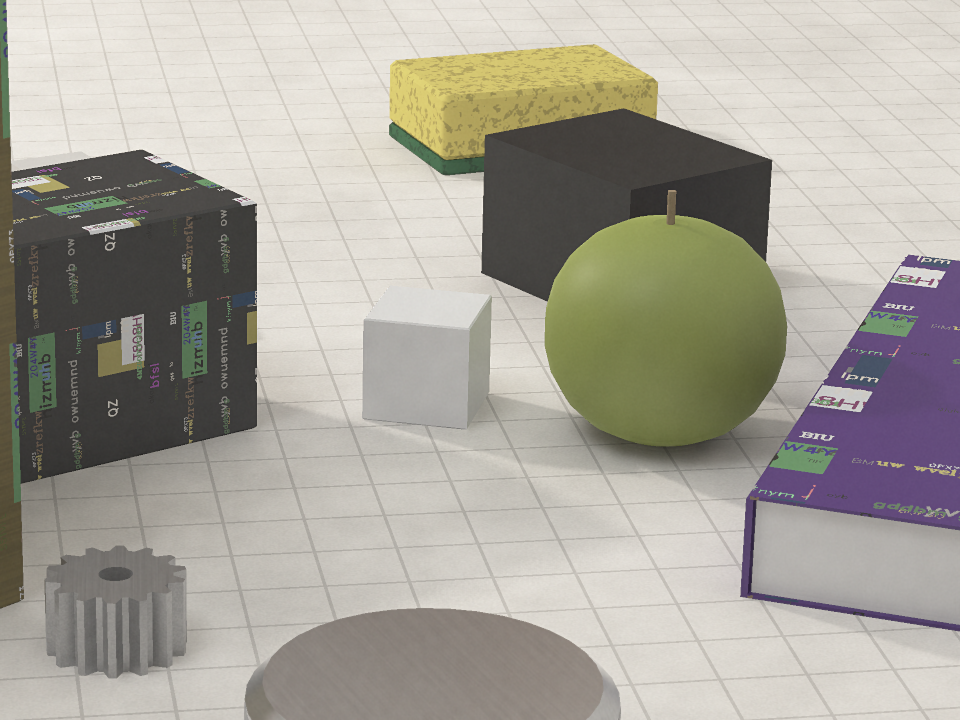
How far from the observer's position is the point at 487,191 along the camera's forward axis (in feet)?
3.47

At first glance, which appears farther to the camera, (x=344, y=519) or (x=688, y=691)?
(x=344, y=519)

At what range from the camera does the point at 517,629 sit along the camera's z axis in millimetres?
714

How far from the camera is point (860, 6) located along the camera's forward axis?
4.787 ft

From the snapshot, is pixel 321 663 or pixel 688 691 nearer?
pixel 321 663

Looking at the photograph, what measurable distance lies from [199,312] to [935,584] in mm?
236

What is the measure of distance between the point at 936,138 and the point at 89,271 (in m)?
0.48

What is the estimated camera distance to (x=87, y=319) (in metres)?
0.88

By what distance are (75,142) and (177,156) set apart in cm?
4.5

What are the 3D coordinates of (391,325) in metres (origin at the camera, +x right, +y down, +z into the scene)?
(-0.027, -0.010, 0.921)

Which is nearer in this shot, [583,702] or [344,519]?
[583,702]

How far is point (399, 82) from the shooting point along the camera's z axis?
1.21m

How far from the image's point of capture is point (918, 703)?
0.76m

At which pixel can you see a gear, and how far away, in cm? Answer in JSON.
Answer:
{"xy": [116, 611], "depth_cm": 75.7}

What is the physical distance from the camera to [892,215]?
3.756 ft

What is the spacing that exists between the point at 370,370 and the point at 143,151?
10.0 cm

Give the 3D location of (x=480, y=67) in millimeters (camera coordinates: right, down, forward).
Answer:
(0, -116, 1210)

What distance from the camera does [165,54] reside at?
1341 mm

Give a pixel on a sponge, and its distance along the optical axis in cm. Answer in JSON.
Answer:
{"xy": [505, 97], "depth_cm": 117.6}
